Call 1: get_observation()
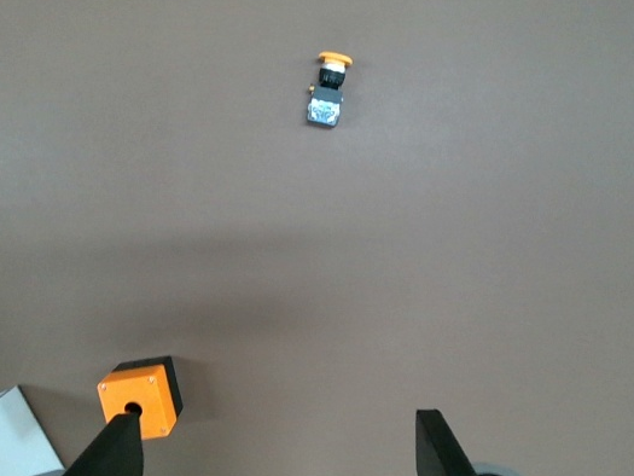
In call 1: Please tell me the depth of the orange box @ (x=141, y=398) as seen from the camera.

approximately 54.3 cm

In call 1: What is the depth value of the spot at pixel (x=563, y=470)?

approximately 62.5 cm

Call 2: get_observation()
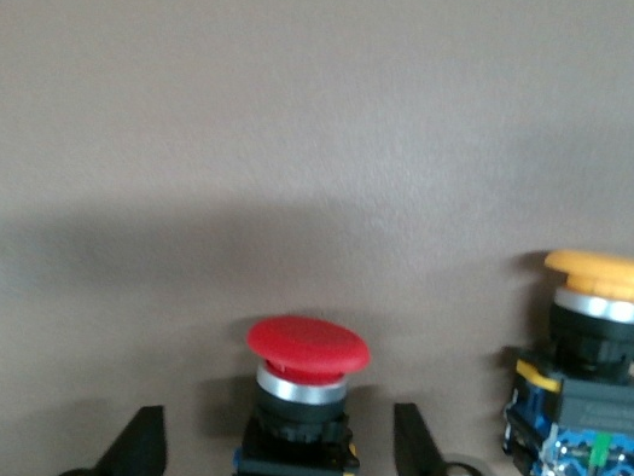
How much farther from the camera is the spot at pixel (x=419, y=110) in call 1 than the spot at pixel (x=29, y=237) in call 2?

40.2 cm

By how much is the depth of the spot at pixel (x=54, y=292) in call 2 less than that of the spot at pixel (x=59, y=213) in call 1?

41.8 cm

